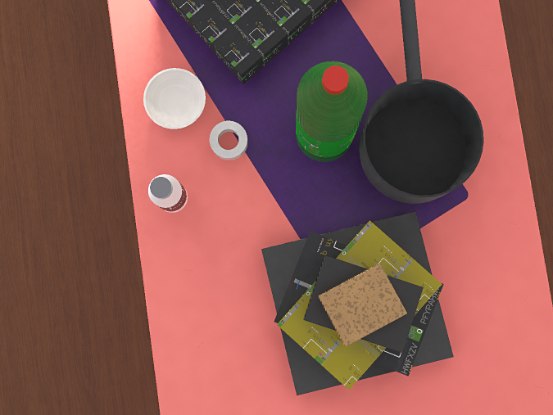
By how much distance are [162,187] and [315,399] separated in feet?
1.275

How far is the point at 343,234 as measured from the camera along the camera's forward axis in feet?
3.877

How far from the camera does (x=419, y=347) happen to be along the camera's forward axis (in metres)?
1.128

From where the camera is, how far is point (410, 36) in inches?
44.60

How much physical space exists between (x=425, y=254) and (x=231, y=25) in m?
0.444

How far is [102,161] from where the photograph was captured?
1978 mm

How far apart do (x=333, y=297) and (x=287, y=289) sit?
3.82 inches

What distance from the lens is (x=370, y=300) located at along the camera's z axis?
3.490 feet

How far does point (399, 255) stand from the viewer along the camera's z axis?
113.0 centimetres

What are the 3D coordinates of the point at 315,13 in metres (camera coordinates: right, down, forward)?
(0.058, -0.293, 1.209)

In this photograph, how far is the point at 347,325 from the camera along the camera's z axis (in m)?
1.061

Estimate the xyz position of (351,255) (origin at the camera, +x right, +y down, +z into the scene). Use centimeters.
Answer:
(10.6, 6.9, 113.2)

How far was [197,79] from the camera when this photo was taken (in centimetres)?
121.7

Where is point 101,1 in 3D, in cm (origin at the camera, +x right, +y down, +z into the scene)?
(-43.9, -52.0, 202.4)

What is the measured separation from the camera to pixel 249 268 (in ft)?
3.959

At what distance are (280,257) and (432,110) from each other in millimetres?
326
